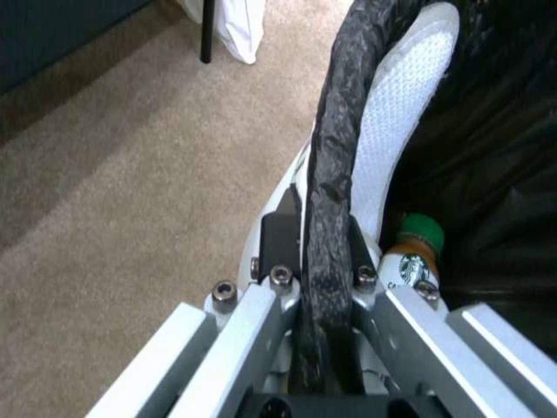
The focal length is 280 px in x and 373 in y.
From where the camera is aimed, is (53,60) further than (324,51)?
No

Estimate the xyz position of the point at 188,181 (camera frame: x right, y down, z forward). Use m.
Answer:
(-0.169, -0.039, 0.537)

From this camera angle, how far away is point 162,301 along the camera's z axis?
17.20 inches

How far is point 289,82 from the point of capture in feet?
2.456

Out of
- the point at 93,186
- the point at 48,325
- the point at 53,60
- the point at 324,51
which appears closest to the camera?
the point at 53,60

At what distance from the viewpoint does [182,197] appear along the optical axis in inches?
20.45

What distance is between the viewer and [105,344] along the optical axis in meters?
0.391

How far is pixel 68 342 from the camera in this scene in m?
0.379

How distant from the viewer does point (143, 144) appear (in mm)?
539

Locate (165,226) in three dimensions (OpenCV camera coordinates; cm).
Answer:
(-19.4, 2.3, 48.6)

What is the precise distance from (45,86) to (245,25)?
0.403m

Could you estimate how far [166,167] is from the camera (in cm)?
53.3

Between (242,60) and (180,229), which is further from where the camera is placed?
(242,60)

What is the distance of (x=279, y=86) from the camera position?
731mm

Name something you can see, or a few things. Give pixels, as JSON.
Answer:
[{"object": "green-capped bottle", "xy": [413, 259]}]

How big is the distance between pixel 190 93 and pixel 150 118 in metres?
0.101

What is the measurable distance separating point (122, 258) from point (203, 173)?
0.185m

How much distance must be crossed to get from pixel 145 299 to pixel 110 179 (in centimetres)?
17.7
